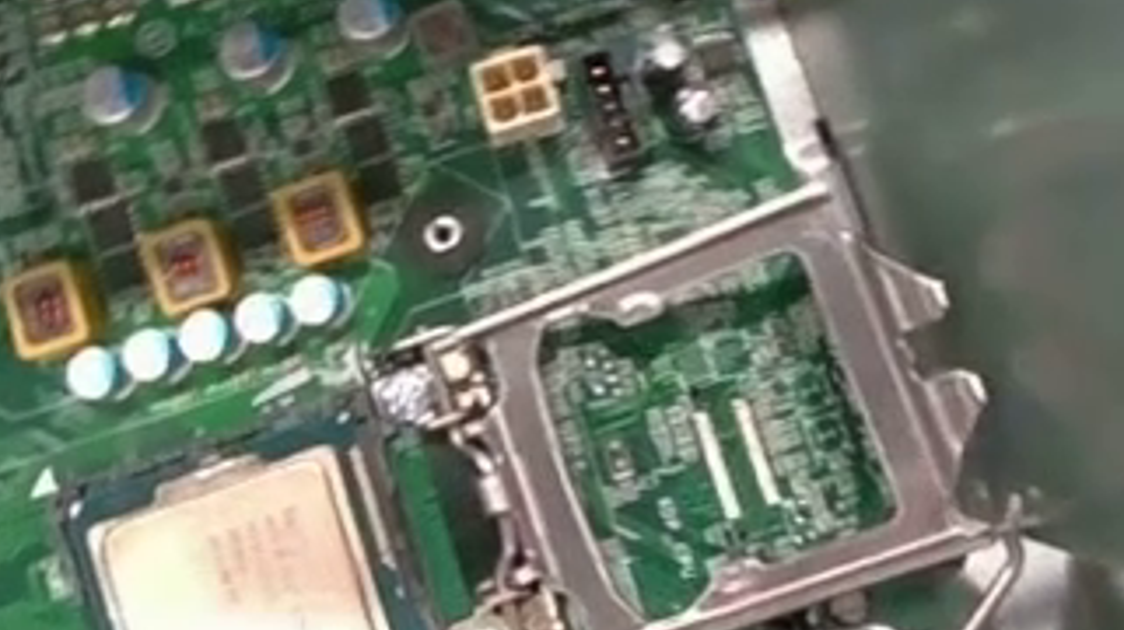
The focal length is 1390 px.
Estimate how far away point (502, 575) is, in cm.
18.1
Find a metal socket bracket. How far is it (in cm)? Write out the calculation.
Location: (870, 299)
Opposite edges: (505, 515), (914, 360)
Span in the image = sqrt((914 - 505)^2 + (515 - 360)^2) = 437 px
Physical span ≈ 5.7 cm
Depth = focal length * physical span / span in the image = 1390 * 5.7 / 437 = 18.1 cm
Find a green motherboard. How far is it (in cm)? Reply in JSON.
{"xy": [19, 211], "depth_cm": 18.8}
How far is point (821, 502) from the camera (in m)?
0.192
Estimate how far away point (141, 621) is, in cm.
17.5
